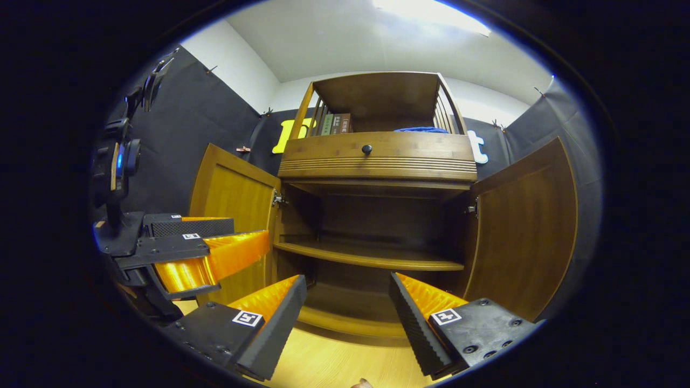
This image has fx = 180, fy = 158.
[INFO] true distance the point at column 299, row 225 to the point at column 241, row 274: 31.2 centimeters
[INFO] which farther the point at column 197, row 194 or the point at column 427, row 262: the point at column 427, row 262
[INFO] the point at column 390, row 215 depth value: 71.5 centimeters
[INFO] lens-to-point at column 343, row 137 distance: 45.4 centimeters
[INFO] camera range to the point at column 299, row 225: 61.7 centimeters
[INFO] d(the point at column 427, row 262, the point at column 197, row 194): 58.0 centimeters
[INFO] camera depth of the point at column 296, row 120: 55.0 centimeters
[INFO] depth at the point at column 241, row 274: 33.8 centimeters
